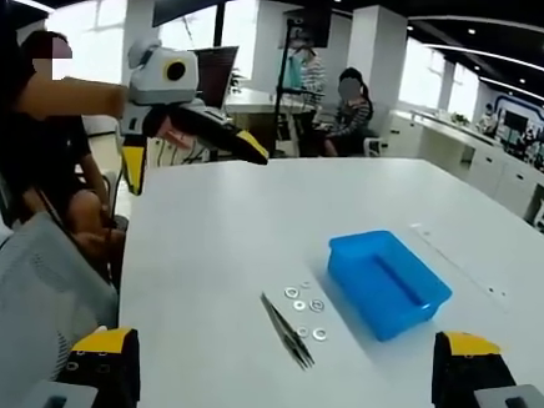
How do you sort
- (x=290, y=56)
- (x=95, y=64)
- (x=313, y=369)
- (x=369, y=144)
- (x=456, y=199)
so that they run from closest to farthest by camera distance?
1. (x=313, y=369)
2. (x=456, y=199)
3. (x=290, y=56)
4. (x=369, y=144)
5. (x=95, y=64)

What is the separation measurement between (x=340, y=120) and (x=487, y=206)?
173.2cm

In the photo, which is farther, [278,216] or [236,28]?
[236,28]

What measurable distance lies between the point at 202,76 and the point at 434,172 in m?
0.981

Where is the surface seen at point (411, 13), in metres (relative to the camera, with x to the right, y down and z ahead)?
(2.181, -3.165, 3.001)

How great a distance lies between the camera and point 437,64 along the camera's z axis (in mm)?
4305

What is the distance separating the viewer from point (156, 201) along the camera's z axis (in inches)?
21.46

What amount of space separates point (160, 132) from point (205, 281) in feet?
0.692

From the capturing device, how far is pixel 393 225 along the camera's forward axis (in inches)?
21.07

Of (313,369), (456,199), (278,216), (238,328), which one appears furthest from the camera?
(456,199)

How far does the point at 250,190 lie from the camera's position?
0.627 m

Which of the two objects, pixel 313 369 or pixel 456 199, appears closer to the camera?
pixel 313 369

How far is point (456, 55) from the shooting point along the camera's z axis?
4.121 m

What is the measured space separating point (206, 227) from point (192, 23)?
13.838 ft

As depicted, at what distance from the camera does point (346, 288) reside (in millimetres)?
349

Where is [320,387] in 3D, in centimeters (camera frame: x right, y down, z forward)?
(4.8, 19.2, 22.4)

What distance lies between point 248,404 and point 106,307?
0.222 m

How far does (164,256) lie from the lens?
1.285 feet

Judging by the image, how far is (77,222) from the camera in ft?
2.109

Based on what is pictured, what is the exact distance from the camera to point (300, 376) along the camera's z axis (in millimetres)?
237

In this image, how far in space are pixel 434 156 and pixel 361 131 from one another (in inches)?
55.56

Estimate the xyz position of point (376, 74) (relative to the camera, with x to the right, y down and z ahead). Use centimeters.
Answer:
(159.5, -206.1, 354.7)

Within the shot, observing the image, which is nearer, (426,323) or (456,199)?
(426,323)
